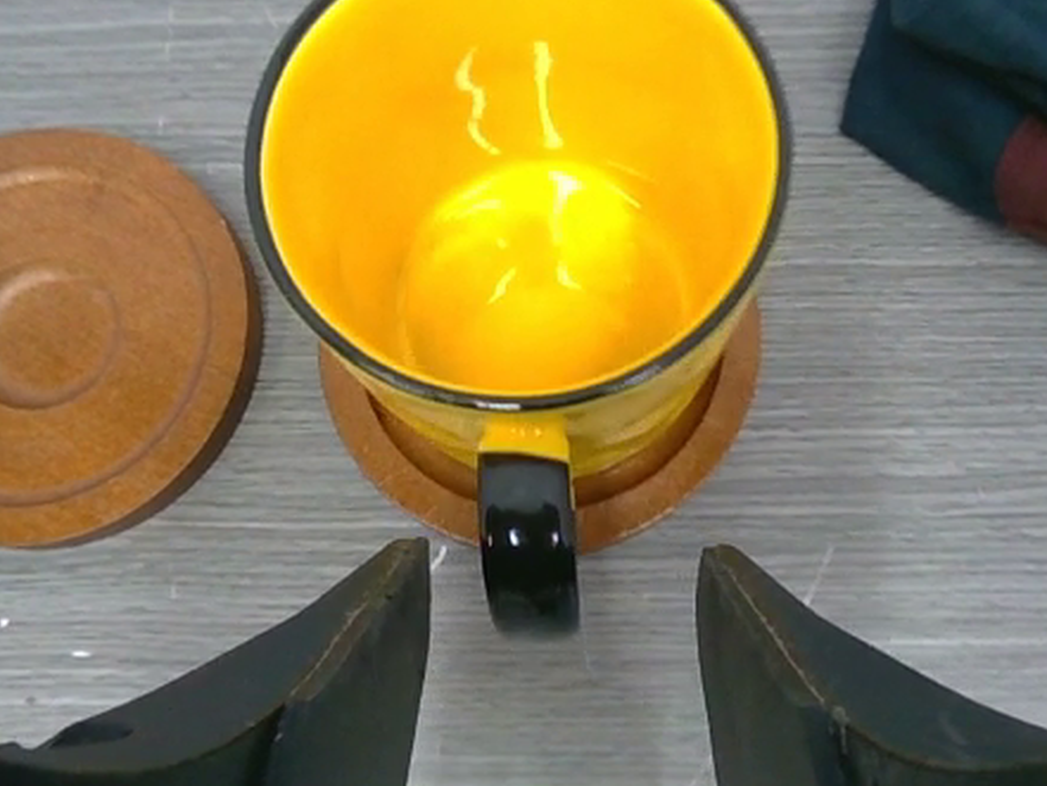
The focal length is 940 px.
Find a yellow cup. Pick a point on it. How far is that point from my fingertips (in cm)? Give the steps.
Where the fingertips would meet: at (560, 564), depth ≈ 14.9 cm
Yellow cup: at (516, 162), depth ≈ 20.5 cm
Forward = object depth - fingertip depth = 20.5 - 14.9 = 5.6 cm
Right of the fingertips ≈ -1.0 cm
Down from the fingertips ≈ -8.2 cm
Total distance = √(forward² + right² + down²) = √(5.6² + (-1.0)² + (-8.2)²) = 10.0 cm
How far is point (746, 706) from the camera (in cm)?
10.7
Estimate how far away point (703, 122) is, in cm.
17.3
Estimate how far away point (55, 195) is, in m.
0.24
